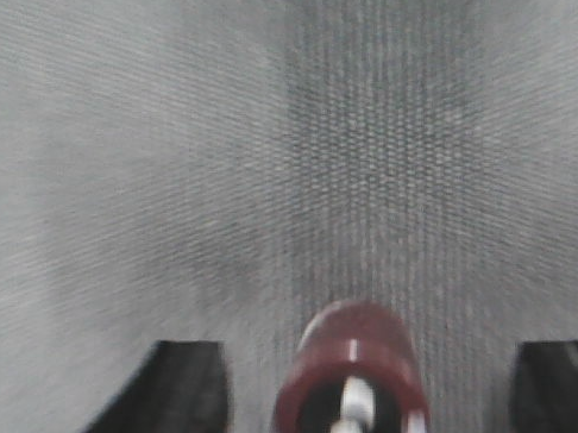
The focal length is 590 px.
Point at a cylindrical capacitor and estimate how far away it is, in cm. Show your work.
Pixel: (352, 415)
Endpoints: (275, 423), (421, 386)
Apparent size = sqrt((421 - 275)^2 + (423 - 386)^2) = 151 px
Physical size: about 2.8 cm
Depth = focal length * physical size / apparent size = 590 * 2.8 / 151 = 10.9 cm
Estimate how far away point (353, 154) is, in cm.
14.1
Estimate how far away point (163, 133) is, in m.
0.143
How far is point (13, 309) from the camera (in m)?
0.148
